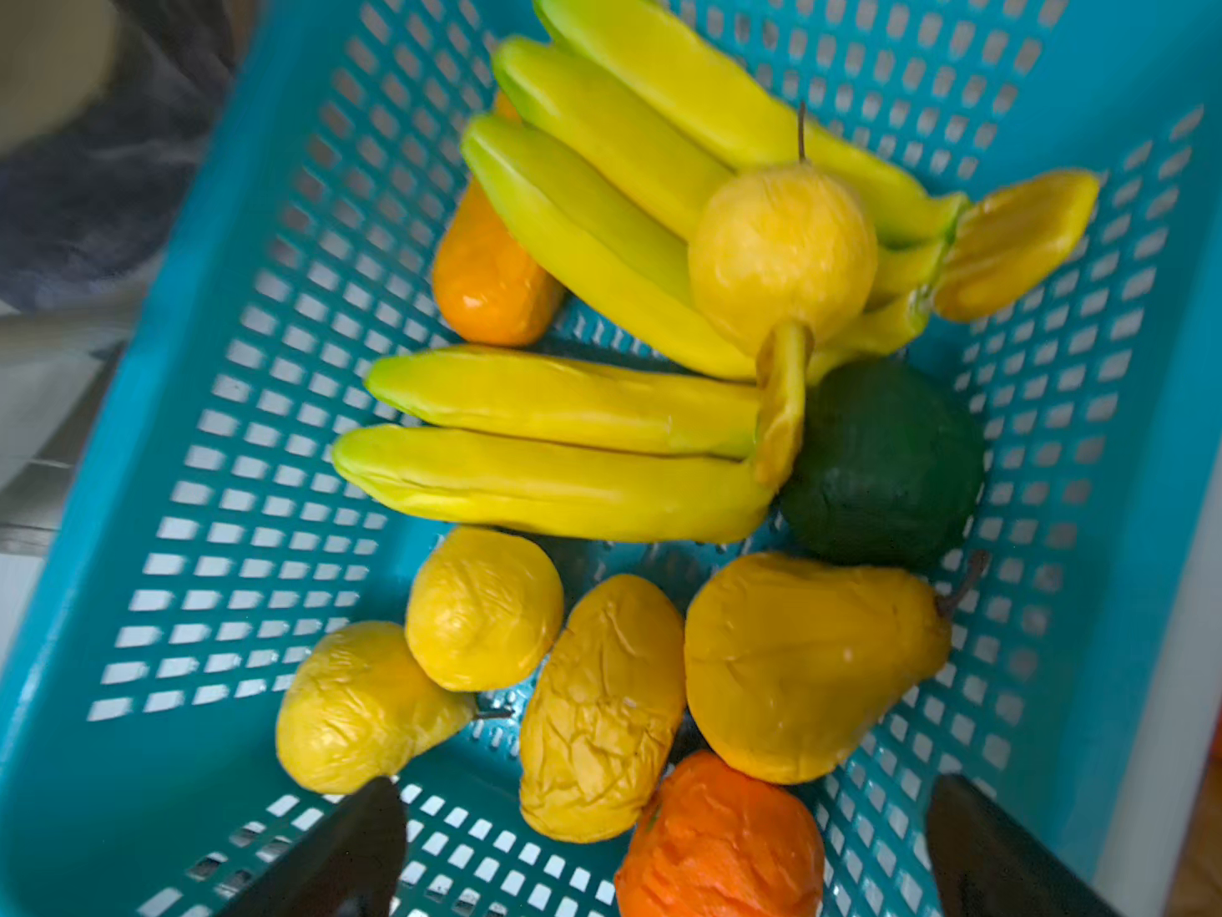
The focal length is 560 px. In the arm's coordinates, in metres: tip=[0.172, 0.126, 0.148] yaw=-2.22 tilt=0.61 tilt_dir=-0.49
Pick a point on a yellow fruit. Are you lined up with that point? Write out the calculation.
Yellow fruit: at (485, 614)
Spot straight below the gripper: (692, 695)
Gap right in the image: about -0.068 m
Gap up in the image: about 0.024 m
Image right, in the arm's axes = (cos(yaw), sin(yaw)) = (cos(-2.22), sin(-2.22)) = (-0.605, -0.797)
Image up, in the arm's axes = (-sin(yaw), cos(yaw)) = (0.797, -0.605)
Move = gap right * image right + gap up * image up = -0.068 * (-0.605, -0.797) + 0.024 * (0.797, -0.605) = (0.060, 0.040) m
Goal = tip + move = (0.172, 0.126) + (0.060, 0.040) = (0.232, 0.166) m
Length of the move = sqrt(0.060^2 + 0.040^2) = 0.072 m
Lined up (within 0.02 m)? 0.072 >= 0.02, so no
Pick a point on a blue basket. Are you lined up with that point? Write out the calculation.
Blue basket: at (128, 805)
Spot straight below the gripper: (692, 695)
Gap right in the image: about -0.175 m
Gap up in the image: about -0.030 m
Image right, in the arm's axes = (cos(yaw), sin(yaw)) = (cos(-2.22), sin(-2.22)) = (-0.605, -0.797)
Image up, in the arm's axes = (-sin(yaw), cos(yaw)) = (0.797, -0.605)
Move = gap right * image right + gap up * image up = -0.175 * (-0.605, -0.797) + (-0.030) * (0.797, -0.605) = (0.082, 0.158) m
Goal = tip + move = (0.172, 0.126) + (0.082, 0.158) = (0.254, 0.284) m
Length of the move = sqrt(0.082^2 + 0.158^2) = 0.178 m
Lined up (within 0.02 m)? 0.178 >= 0.02, so no
